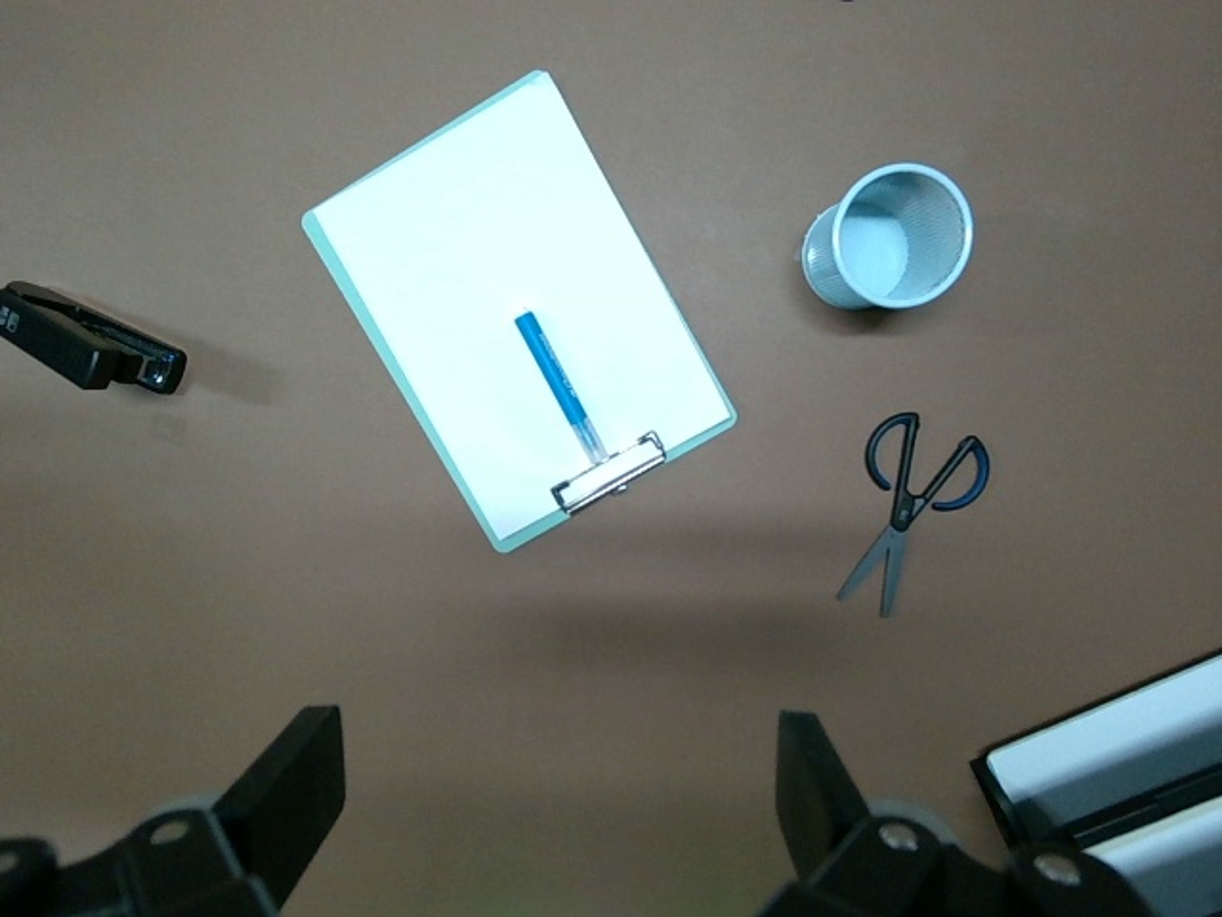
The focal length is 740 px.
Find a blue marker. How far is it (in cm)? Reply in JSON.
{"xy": [527, 323], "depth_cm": 56.5}
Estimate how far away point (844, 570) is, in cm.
59.1
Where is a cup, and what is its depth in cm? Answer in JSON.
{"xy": [892, 247], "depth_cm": 55.3}
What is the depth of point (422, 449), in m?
0.592
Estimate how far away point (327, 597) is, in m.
0.609
